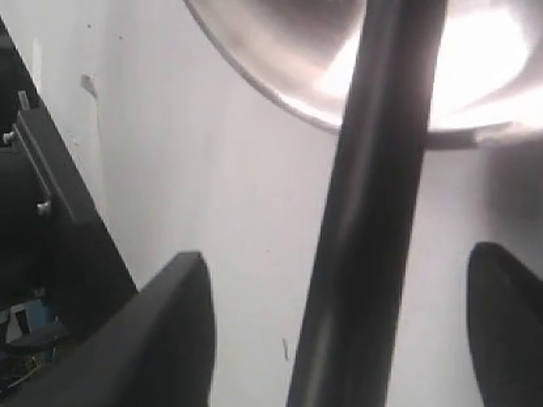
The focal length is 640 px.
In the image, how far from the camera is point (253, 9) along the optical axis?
182mm

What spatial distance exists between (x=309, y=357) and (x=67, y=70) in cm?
30.9

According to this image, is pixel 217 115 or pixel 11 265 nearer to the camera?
pixel 217 115

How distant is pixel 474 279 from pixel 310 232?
89mm

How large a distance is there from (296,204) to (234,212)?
0.04 metres

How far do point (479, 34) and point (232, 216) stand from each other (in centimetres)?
13.3

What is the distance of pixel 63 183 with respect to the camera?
1.293ft

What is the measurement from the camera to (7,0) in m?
0.50

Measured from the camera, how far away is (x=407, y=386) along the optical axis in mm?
170

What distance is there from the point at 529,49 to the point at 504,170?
26mm

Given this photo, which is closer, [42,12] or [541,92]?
[541,92]

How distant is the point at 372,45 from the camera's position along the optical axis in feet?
0.38

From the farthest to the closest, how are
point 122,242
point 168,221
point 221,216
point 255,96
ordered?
point 122,242, point 168,221, point 221,216, point 255,96

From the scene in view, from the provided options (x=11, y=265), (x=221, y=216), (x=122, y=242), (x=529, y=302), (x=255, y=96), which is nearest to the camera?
(x=529, y=302)

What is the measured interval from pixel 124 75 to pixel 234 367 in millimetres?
145

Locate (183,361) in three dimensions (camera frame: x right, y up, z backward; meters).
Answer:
(-0.013, -0.024, -0.106)

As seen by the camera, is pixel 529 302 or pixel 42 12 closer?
pixel 529 302

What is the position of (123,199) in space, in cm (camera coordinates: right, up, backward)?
(-7.5, 0.3, -33.9)

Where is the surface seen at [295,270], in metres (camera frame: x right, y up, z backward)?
(0.008, -0.021, -0.207)

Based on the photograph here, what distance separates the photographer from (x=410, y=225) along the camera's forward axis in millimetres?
123

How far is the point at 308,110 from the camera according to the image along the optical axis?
0.16 m

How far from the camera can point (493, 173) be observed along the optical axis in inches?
5.21

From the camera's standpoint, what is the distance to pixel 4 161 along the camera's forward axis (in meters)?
0.42
